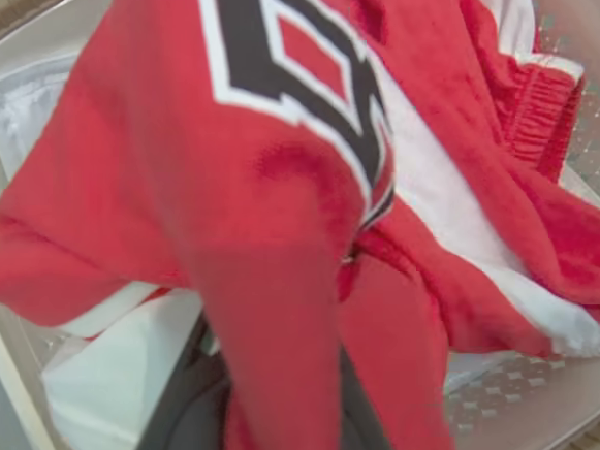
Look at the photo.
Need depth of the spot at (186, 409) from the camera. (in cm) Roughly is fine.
7 cm
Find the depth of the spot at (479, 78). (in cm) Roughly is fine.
21 cm
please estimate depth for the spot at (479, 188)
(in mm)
192 mm
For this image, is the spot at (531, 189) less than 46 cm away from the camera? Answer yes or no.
yes
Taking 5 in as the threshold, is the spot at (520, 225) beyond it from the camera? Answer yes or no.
yes
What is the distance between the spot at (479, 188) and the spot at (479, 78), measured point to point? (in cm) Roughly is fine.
5 cm
